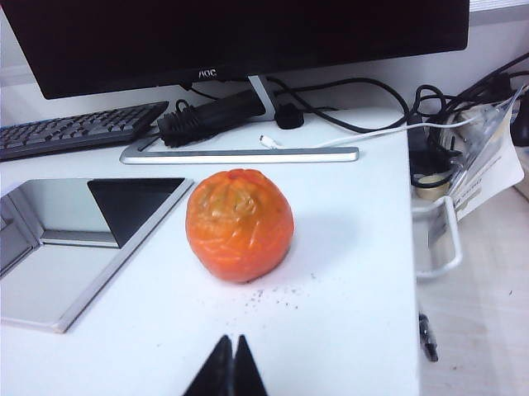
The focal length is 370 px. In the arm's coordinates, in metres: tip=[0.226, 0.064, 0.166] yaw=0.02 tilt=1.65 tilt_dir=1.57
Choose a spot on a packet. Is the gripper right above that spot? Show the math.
Packet: at (483, 168)
Going straight down, the gripper lands: below the picture
Offset right in the picture ~ 0.175 m
Offset up in the picture ~ 0.228 m
Picture right, in the arm's axes = (cos(yaw), sin(yaw)) = (cos(0.02), sin(0.02)) = (1.000, 0.020)
Picture up, in the arm's axes = (-sin(yaw), cos(yaw)) = (-0.020, 1.000)
Move = offset right * picture right + offset up * picture up = 0.175 * (1.000, 0.020) + 0.228 * (-0.020, 1.000) = (0.170, 0.232) m
Target = tip + move = (0.226, 0.064) + (0.170, 0.232) = (0.396, 0.296) m
Distance to move = sqrt(0.170**2 + 0.232**2) = 0.288 m
Lined up (within 0.02 m)? 0.288 >= 0.02, so no
